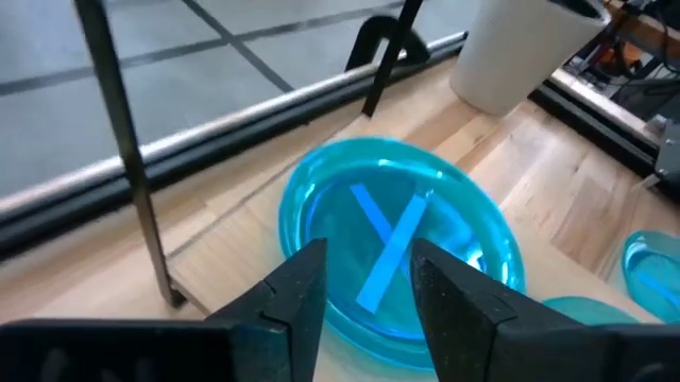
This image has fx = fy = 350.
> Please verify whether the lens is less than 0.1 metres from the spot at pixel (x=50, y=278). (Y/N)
N.
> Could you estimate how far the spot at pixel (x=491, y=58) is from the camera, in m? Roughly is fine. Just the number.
0.40
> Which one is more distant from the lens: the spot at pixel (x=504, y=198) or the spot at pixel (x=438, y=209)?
spot at pixel (x=504, y=198)
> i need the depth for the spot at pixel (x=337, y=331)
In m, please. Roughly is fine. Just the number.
0.17
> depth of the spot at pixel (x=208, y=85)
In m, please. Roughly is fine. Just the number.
1.55
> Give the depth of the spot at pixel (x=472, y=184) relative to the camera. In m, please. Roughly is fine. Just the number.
0.26
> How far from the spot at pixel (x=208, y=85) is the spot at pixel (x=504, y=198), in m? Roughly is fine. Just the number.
1.51
